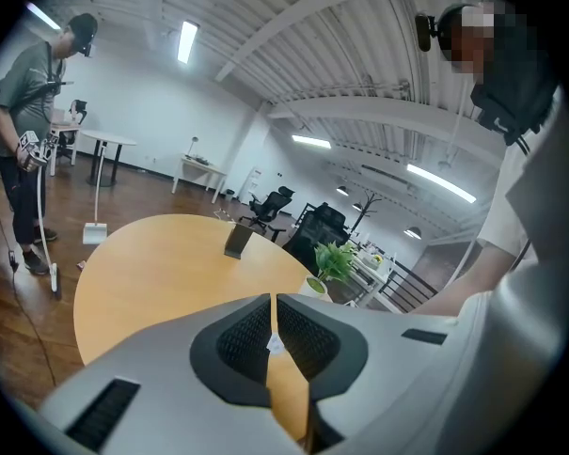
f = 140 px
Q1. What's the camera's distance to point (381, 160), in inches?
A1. About 123.9 inches from the camera.

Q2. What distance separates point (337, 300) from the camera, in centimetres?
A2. 216.3 centimetres from the camera.

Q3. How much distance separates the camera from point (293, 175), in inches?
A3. I'd say 216.4 inches.

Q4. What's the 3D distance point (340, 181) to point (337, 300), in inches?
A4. Roughly 171.3 inches.

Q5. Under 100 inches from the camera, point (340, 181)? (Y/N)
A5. N

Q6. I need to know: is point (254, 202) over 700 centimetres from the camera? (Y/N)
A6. N

